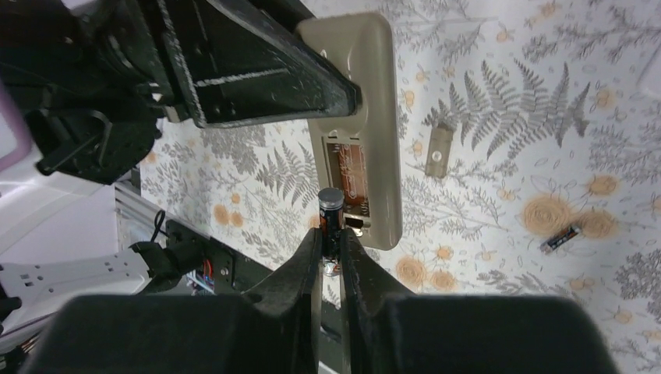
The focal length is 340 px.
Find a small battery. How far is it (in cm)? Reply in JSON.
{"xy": [572, 230], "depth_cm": 33.3}
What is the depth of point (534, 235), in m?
0.358
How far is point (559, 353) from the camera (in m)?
0.029
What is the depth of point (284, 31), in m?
0.154
